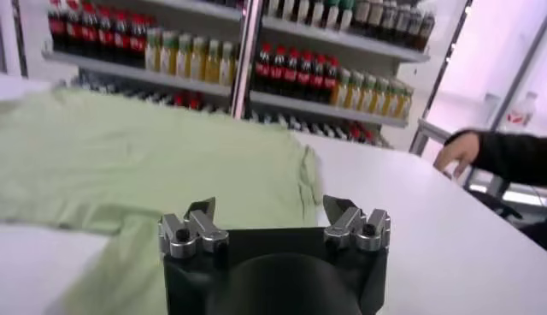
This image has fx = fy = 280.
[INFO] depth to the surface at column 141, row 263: 9 inches
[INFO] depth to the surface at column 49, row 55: 53 inches
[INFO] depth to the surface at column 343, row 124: 70 inches
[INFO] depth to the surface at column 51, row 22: 52 inches
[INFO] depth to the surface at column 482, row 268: 13 inches
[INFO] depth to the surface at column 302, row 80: 58 inches
